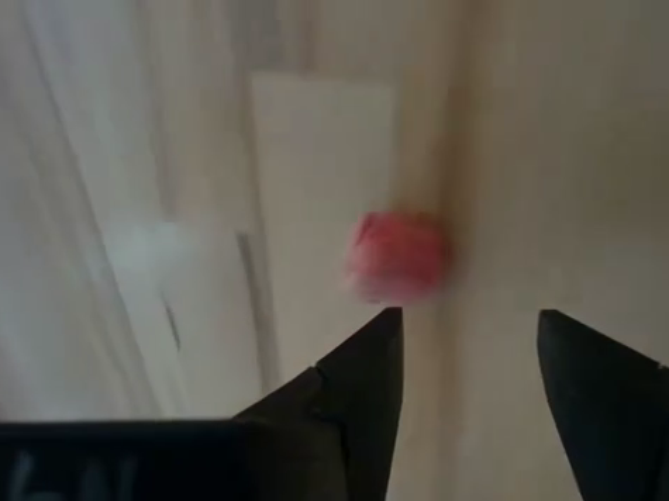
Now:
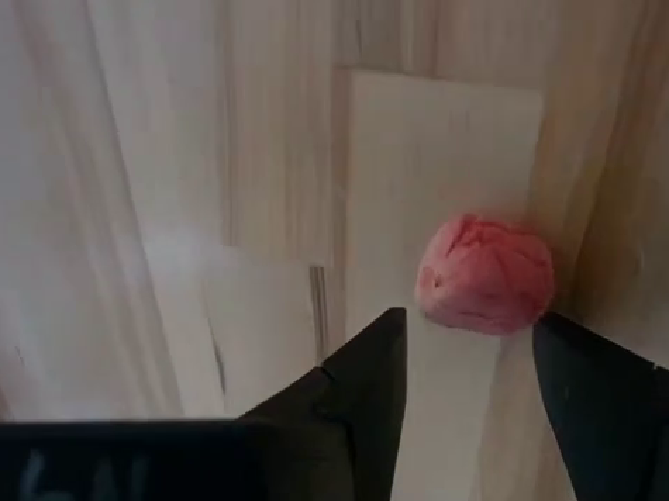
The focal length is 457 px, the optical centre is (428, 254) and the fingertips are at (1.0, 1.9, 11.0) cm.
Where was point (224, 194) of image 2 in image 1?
[163, 185]
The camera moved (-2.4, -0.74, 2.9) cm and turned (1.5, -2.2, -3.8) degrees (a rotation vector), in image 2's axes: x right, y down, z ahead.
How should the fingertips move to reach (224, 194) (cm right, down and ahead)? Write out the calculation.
Same point in image 1: (163, 185)
Lens distortion: small
Without the rotation = (163, 185) rotated by (-1.5, 2.2, 3.8) degrees = (192, 182)
Shift in x = 192 − 224 = -32 px
Pixels from centre = 192 − 428 = -236 px
Depth = (focal length × move right − pixels from centre × move ahead) / shift = (457 × (-2.4) − (-236) × 2.9) / (-32) = (-1096.8 − (-684.4)) / (-32) = -412.4 / (-32) = 12.9 cm
Right of the camera = (x − centre x) × depth / focal length = (224 − 428) × 12.9 / 457 = -5.8 cm
Down from the camera = (y − centre y) × depth / focal length = (194 − 254) × 12.9 / 457 = -1.7 cm
From the fingertips = (right, down, depth) − fingertips = (-5.8, -1.7, 12.9) − (1.0, 1.9, 11.0) = (-6.8, -3.6, 1.9) cm
If I closed now, would that point be between the fingertips? no
